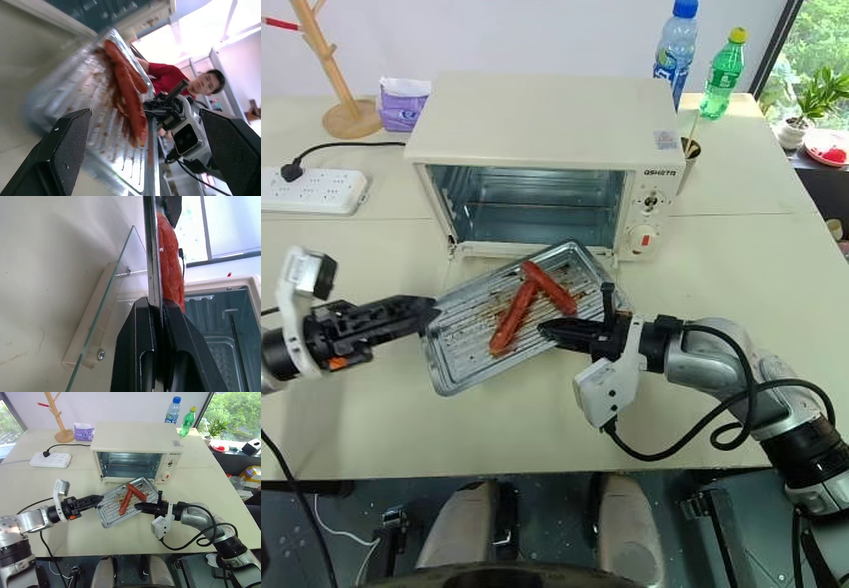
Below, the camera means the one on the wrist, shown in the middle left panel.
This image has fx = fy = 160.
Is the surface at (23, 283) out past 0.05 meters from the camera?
yes
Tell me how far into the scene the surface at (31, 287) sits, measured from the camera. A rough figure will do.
About 11 centimeters.
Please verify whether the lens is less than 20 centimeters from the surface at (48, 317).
yes
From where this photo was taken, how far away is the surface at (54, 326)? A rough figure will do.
It's roughly 11 centimeters from the lens.
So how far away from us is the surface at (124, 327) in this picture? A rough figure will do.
7 centimeters from the camera.
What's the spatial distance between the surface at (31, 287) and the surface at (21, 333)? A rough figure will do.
Somewhere around 3 centimeters.
